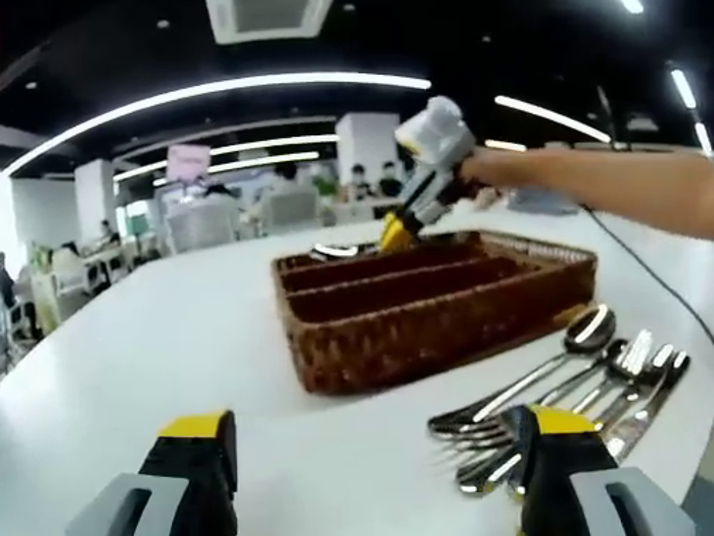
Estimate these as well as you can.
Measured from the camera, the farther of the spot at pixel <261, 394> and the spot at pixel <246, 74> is the spot at pixel <246, 74>.
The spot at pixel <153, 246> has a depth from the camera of 305.2 cm.
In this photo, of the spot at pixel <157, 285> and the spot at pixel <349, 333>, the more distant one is the spot at pixel <157, 285>.
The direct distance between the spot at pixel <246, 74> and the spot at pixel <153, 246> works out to 235.1 cm.
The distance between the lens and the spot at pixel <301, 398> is 18.4 cm.
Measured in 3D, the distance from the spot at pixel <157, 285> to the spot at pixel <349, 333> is 57.7 cm.
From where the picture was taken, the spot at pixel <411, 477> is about 11.4 cm away.
